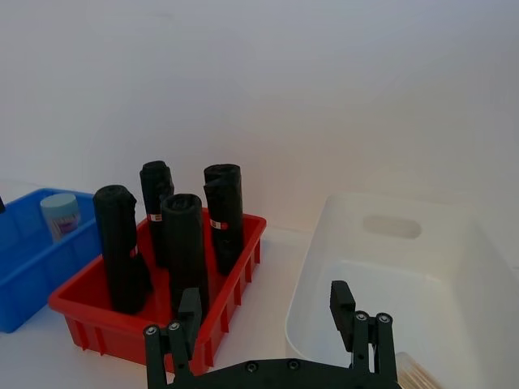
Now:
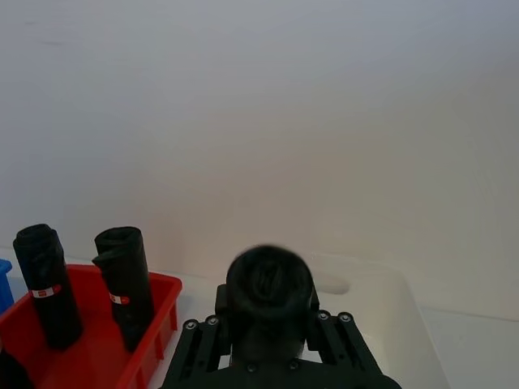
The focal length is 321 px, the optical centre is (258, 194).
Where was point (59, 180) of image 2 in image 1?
[158, 137]
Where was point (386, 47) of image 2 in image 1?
[470, 0]
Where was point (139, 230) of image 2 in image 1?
[238, 167]
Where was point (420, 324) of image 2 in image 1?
[495, 253]
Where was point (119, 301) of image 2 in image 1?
[219, 226]
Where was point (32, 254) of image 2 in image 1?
[153, 183]
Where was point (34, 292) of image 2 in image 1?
[152, 216]
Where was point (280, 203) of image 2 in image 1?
[354, 156]
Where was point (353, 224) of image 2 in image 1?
[425, 176]
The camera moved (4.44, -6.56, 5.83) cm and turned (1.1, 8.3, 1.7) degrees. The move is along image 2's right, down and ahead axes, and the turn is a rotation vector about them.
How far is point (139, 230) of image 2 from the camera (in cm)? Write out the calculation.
Same point in image 1: (238, 167)
Lens distortion: small
Corrected for the turn = (238, 167) rotated by (-1.1, -8.3, -1.7) degrees = (190, 174)
Parallax in y = 174 - 230 = -56 px
Pixels from centre = 174 - 194 = -20 px
Depth = (focal length * move down - pixels from centre * move ahead) / parallax = (321 * (-6.56) - (-20) * 5.83) / (-56) = (-2105.76 - (-116.6)) / (-56) = -1989.16 / (-56) = 35.5 cm
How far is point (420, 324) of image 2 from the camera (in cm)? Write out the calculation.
Same point in image 1: (495, 253)
Lens distortion: small
Corrected for the turn = (495, 253) rotated by (-1.1, -8.3, -1.7) degrees = (432, 248)
Parallax in y = 248 - 324 = -76 px
Pixels from centre = 248 - 194 = 54 px
Depth = (focal length * move down - pixels from centre * move ahead) / parallax = (321 * (-6.56) - 54 * 5.83) / (-76) = (-2105.76 - 314.82) / (-76) = -2420.58 / (-76) = 31.8 cm
